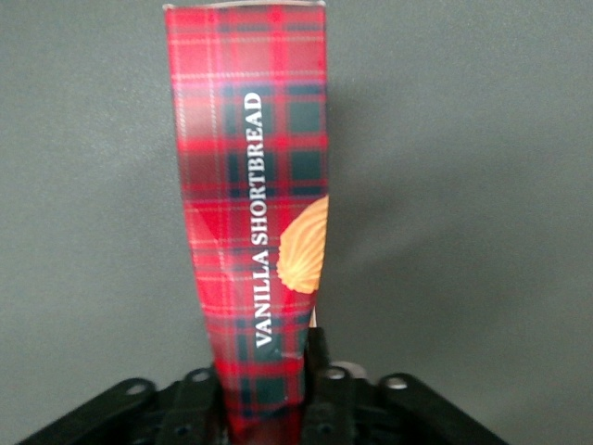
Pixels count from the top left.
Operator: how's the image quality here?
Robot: It's a bit soft and grainy with dim lighting, but the large print is still readable.
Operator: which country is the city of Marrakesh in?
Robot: Marrakesh is in Morocco.
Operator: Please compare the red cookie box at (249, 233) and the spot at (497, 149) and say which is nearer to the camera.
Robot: the red cookie box at (249, 233)
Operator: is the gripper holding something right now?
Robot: Yes, it has a box between its jaws.
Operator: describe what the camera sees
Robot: A black gripper holds a red tartan box of vanilla shortbread against a plain grey surface.
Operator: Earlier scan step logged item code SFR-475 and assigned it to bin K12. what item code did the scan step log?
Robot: SFR-475
